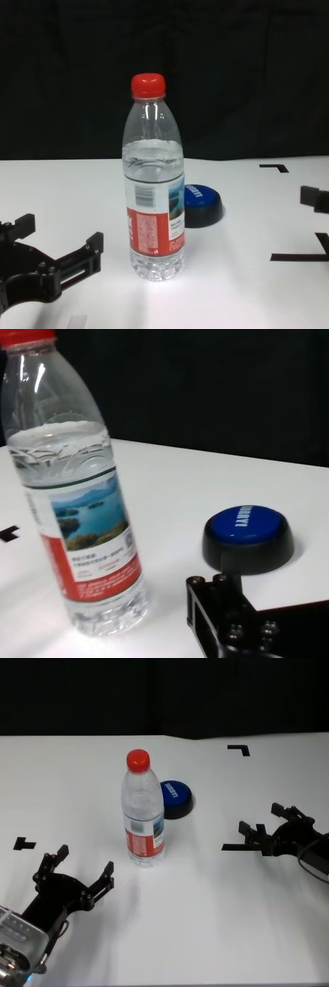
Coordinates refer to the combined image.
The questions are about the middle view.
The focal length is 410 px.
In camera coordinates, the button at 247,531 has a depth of 36 centimetres.
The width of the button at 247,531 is 8 centimetres.
